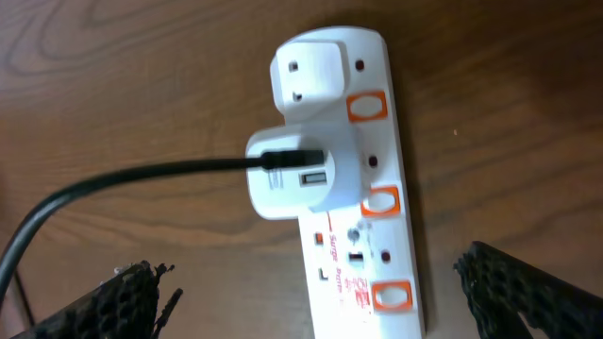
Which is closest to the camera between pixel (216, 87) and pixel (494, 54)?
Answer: Going with pixel (494, 54).
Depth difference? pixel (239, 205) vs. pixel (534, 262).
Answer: My estimate is 8.5 centimetres.
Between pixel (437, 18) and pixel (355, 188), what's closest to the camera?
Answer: Pixel (355, 188) is the nearer one.
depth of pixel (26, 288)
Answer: 43.1 centimetres.
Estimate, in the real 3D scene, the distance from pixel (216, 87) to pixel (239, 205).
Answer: Close to 10.0 centimetres.
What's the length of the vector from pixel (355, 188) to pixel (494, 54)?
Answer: ~10.9 centimetres
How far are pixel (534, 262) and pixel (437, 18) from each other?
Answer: The distance is about 14.7 centimetres.
